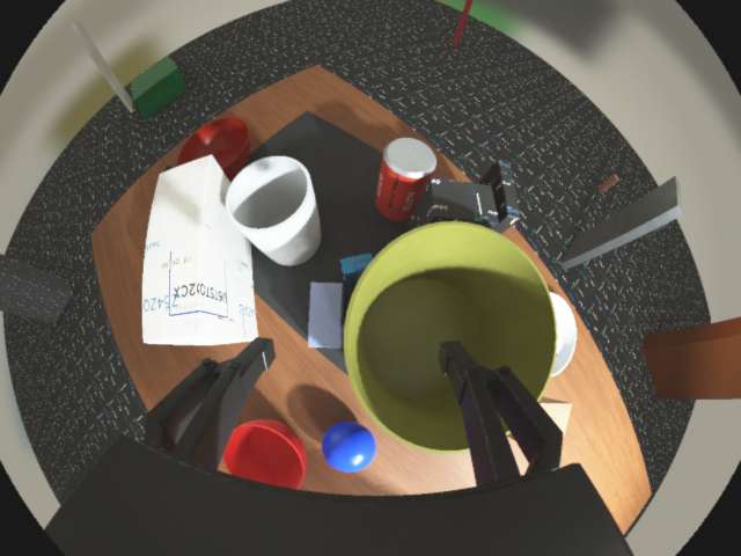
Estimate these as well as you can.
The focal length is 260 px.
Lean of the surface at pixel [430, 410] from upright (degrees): 8
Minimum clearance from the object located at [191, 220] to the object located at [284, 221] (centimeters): 1.8
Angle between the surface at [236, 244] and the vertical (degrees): 0
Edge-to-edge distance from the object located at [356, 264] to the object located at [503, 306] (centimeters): 1.4
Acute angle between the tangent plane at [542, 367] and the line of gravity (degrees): 3
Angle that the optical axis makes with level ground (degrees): 76
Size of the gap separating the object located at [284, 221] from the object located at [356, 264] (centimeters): 4.8
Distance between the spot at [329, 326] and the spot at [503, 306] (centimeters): 21.8
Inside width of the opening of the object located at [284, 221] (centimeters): 9.1
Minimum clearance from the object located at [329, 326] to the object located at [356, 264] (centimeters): 1.0
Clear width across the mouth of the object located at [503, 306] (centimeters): 20.7
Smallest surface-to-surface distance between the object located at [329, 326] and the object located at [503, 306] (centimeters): 1.5
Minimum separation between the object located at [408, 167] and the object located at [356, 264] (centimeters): 8.3
